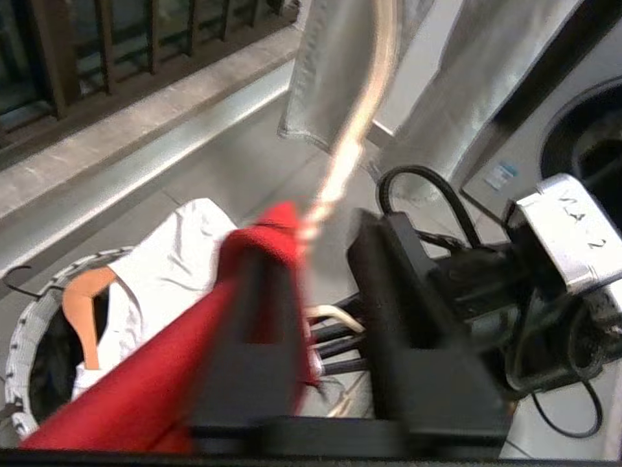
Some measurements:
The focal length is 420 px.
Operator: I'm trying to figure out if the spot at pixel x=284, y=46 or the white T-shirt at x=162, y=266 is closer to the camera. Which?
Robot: The white T-shirt at x=162, y=266 is closer to the camera.
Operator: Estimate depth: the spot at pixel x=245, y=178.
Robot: Its depth is about 136.0 centimeters.
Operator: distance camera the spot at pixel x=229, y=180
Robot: 133.4 centimeters or so.
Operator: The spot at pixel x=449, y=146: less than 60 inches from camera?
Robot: yes
